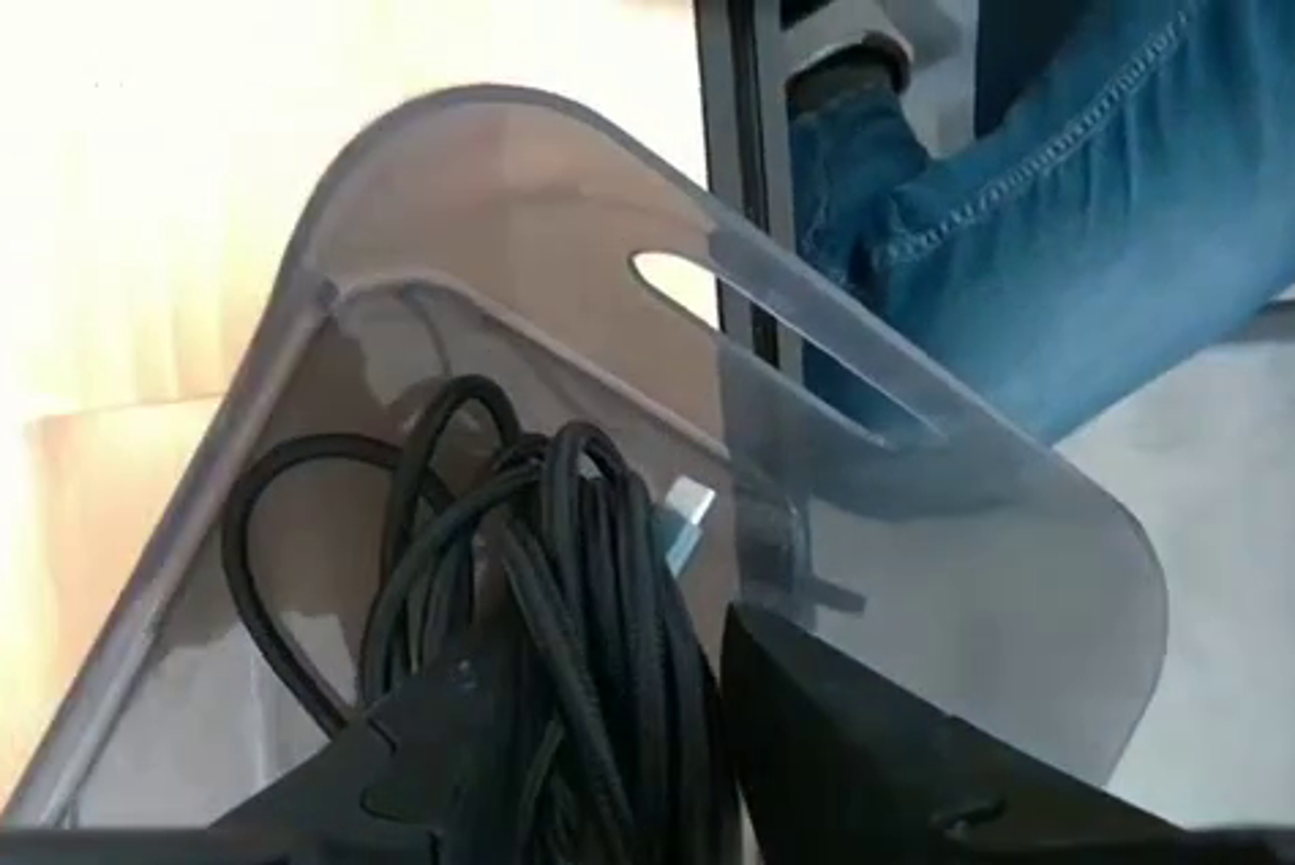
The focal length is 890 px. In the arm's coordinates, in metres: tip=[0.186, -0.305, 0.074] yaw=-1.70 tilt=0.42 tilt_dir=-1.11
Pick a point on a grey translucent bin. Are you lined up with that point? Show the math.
Grey translucent bin: pixel (470, 260)
Going straight down, the gripper lands at: (623, 654)
Offset right in the image ≈ 0.004 m
Offset up in the image ≈ 0.060 m
Image right, in the arm's axes = (cos(yaw), sin(yaw)) = (cos(-1.70), sin(-1.70)) = (-0.129, -0.992)
Image up, in the arm's axes = (-sin(yaw), cos(yaw)) = (0.992, -0.129)
Move = offset right × image right + offset up × image up = 0.004 × (-0.129, -0.992) + 0.060 × (0.992, -0.129) = (0.059, -0.012) m
Target = tip + move = (0.186, -0.305) + (0.059, -0.012) = (0.245, -0.317) m
Distance to move = √(0.059² + (-0.012)²) = 0.060 m
Lined up (within 0.02 m)? 0.060 ≥ 0.02, so no
